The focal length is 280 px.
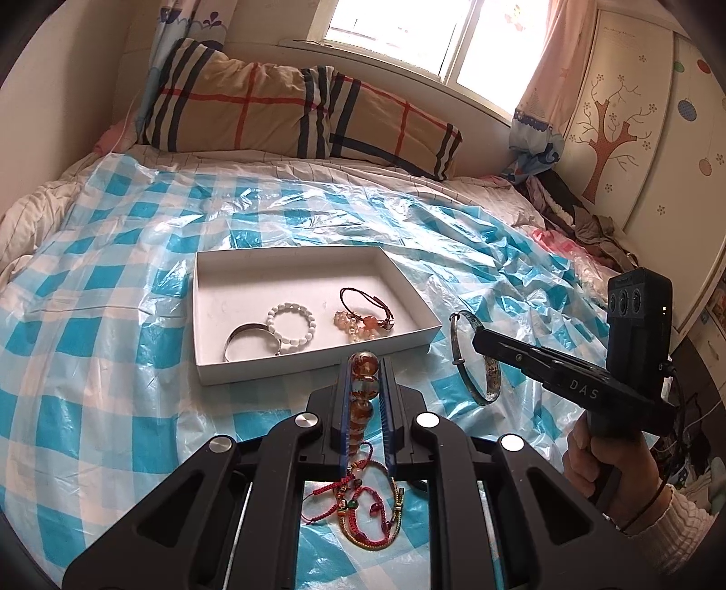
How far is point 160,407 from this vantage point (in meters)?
0.20

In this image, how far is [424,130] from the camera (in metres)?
0.94

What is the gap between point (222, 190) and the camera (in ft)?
1.85

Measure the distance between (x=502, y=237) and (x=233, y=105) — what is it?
0.89 meters

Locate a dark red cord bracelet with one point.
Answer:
[365,301]

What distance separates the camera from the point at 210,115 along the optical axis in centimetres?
61.8

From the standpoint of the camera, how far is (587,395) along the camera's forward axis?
0.391ft

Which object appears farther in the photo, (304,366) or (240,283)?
(240,283)

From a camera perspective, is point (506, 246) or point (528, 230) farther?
point (528, 230)

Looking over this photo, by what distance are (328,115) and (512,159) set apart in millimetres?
1068

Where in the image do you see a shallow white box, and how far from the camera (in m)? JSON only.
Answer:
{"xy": [313, 312], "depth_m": 0.353}

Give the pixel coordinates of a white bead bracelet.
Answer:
[292, 323]

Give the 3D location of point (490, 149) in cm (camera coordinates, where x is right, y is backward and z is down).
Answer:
(66.0, -117.8, -75.0)

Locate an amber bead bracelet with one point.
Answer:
[363, 390]

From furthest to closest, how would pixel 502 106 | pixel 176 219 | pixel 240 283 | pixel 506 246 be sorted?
1. pixel 502 106
2. pixel 506 246
3. pixel 176 219
4. pixel 240 283

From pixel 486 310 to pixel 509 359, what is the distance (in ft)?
0.88

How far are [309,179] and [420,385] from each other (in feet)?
2.08

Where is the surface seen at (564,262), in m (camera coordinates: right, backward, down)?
(0.602, -0.666, -0.100)

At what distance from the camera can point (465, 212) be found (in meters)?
0.81

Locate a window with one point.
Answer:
(426, 32)

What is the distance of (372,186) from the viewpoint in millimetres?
784

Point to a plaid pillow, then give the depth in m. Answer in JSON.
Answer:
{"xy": [290, 113], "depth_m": 0.721}

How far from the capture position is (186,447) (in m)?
0.17
